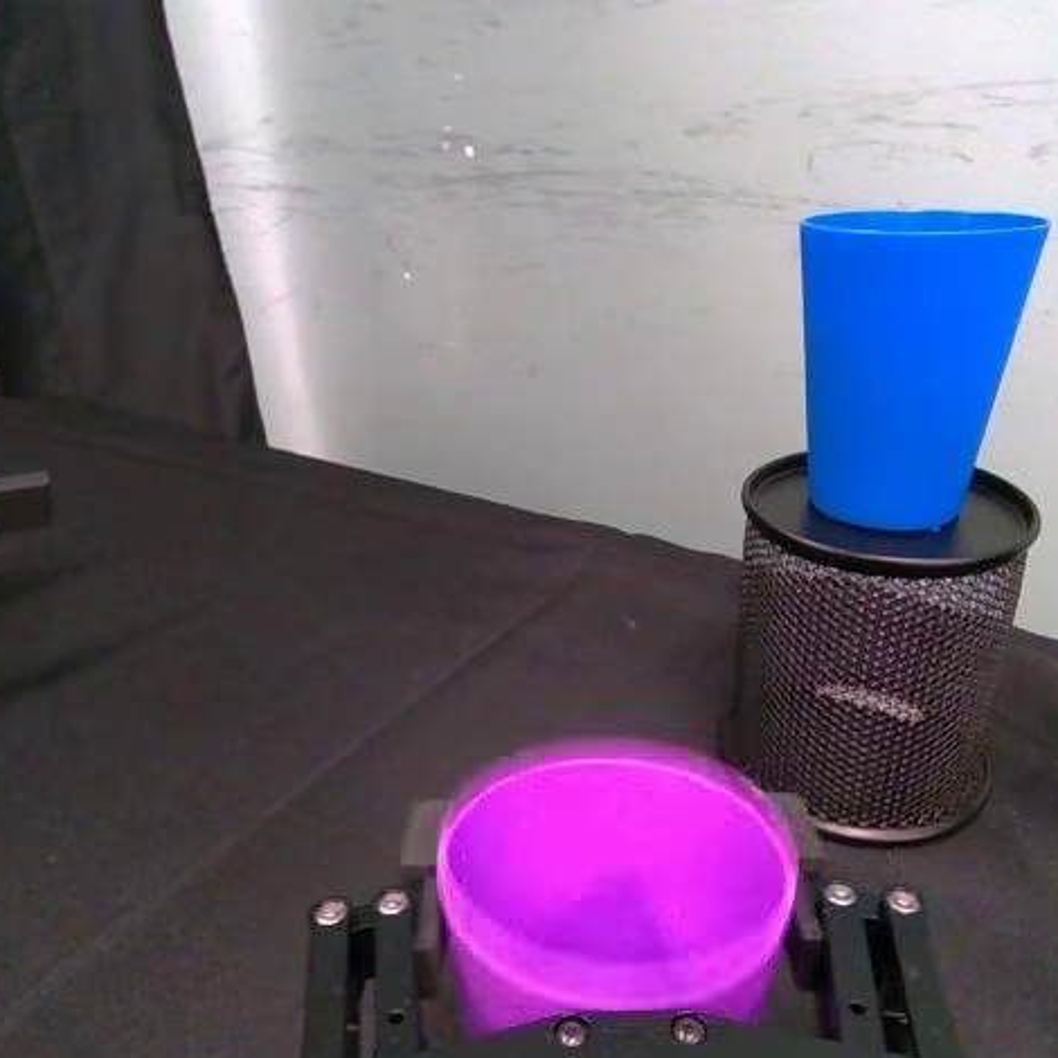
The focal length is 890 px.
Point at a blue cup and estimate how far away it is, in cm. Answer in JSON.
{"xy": [917, 293], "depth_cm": 21.7}
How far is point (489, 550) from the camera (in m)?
0.461
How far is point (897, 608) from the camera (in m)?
0.236
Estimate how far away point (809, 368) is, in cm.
25.2
